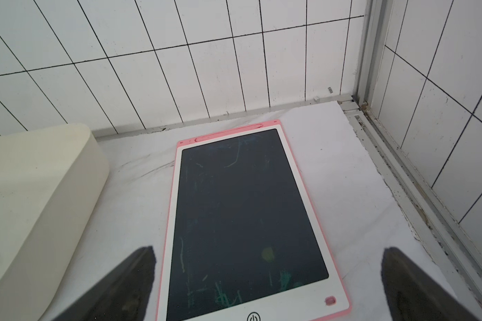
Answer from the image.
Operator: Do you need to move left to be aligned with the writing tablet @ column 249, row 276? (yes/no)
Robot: yes
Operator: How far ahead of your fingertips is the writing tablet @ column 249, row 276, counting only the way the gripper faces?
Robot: about 0.094 metres
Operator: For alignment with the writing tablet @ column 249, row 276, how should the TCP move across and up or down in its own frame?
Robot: 0.020 metres left / 0.157 metres down
